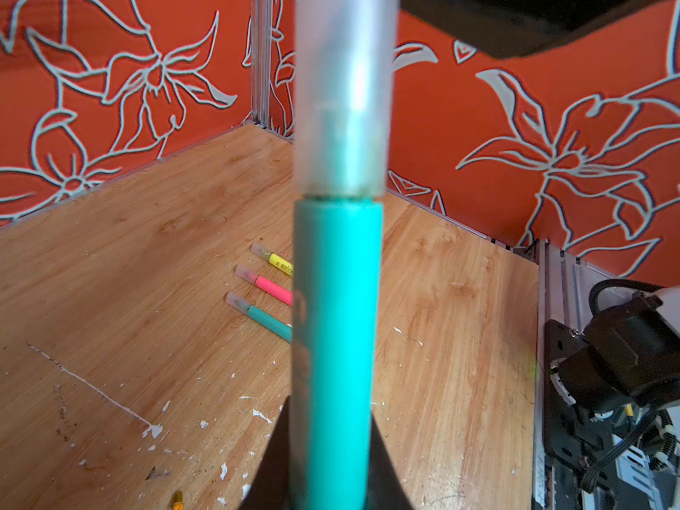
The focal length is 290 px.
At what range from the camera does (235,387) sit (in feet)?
1.027

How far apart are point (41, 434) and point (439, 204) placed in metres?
0.723

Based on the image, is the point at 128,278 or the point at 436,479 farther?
the point at 128,278

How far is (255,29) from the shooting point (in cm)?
63.5

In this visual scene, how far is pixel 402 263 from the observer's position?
1.626ft

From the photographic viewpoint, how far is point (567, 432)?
363mm

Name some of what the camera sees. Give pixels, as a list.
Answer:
- clear pen cap (343, 110)
- teal pen (335, 330)

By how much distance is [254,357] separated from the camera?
34.0 cm

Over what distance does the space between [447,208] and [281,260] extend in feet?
1.450

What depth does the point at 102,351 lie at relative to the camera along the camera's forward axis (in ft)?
0.996

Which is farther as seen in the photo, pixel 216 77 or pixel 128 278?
pixel 216 77

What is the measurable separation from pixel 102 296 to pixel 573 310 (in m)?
0.709

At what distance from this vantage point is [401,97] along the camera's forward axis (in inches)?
23.65

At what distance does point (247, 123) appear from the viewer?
29.21 inches

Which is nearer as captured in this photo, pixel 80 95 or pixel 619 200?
pixel 80 95

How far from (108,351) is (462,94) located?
0.667 m

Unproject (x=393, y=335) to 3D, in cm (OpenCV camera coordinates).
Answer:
(7.1, 10.2, 40.1)

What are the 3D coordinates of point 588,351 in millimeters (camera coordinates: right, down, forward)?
(293, 107, 368)
